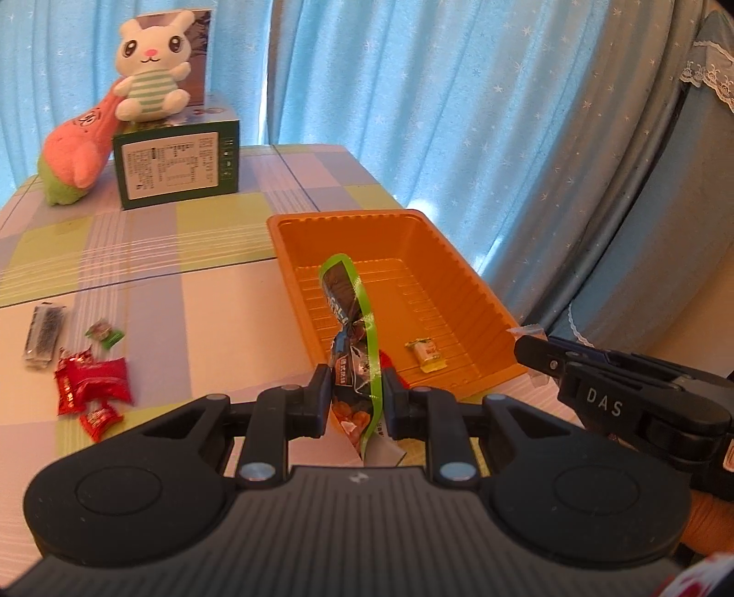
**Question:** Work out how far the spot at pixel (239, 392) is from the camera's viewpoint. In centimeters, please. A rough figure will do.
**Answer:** 29 centimeters

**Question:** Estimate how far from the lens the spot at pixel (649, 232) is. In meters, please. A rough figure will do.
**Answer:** 0.77 meters

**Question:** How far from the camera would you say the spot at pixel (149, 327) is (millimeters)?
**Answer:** 314 millimeters

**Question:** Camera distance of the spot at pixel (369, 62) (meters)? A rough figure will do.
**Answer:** 0.67 meters

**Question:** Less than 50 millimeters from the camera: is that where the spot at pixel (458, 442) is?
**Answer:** no

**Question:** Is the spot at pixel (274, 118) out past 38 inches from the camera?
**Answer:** no

